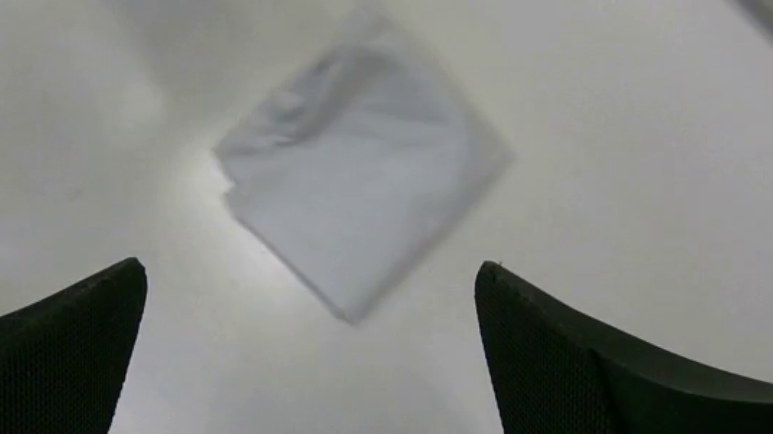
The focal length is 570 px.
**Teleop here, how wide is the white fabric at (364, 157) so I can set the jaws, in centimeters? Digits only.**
18.8

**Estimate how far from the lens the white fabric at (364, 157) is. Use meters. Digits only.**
0.430

